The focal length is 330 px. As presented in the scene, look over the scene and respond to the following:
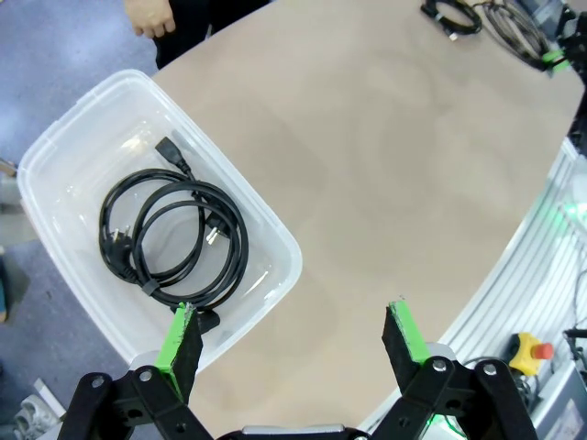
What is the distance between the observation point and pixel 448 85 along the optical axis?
0.524 meters

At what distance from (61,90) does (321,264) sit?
1731 millimetres

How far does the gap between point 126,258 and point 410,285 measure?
381mm

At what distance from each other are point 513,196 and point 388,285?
296 mm

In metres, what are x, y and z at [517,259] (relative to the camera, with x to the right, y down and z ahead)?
(0.518, 0.076, 0.642)

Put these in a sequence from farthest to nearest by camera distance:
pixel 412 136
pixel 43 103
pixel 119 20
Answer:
pixel 119 20 → pixel 43 103 → pixel 412 136

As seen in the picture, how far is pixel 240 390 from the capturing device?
0.398 m

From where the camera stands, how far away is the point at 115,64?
140.9cm

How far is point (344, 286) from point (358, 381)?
0.445ft

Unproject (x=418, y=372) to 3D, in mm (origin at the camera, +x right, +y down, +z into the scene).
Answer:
(41, 47, 95)

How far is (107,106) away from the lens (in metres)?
0.354

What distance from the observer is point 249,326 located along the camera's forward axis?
0.305 metres

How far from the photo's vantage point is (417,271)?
0.455 metres

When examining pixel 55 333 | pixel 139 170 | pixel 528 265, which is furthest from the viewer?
pixel 55 333

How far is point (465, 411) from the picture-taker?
9.1cm

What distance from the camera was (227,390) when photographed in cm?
39.6

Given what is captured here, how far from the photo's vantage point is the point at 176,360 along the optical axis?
10.8cm

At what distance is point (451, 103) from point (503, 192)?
18.3cm

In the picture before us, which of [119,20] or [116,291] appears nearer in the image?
[116,291]

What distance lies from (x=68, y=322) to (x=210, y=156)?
1285 mm

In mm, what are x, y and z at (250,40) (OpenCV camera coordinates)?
(-69, -310, 492)

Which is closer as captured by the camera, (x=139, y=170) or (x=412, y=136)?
(x=139, y=170)

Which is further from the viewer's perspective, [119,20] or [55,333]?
[119,20]
